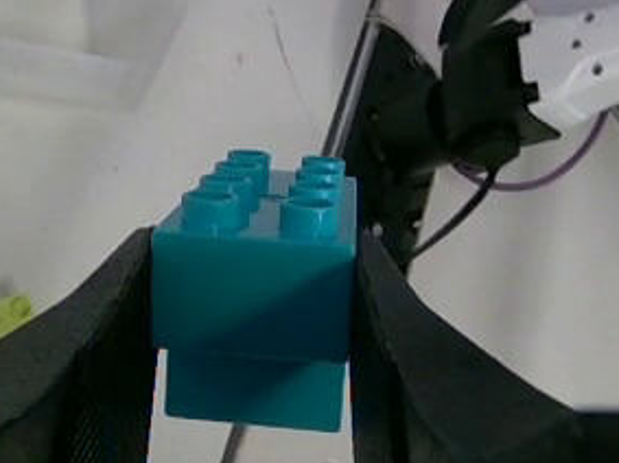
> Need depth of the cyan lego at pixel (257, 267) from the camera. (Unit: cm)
13.0 cm from the camera.
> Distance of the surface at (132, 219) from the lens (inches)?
The surface at (132, 219) sits about 19.2 in away.
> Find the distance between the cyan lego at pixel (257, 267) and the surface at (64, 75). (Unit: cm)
Looks like 33.4 cm.
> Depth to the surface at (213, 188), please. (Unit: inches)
Estimated at 5.7 in.
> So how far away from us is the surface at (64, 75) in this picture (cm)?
Roughly 43.1 cm.
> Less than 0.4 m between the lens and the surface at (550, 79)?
no
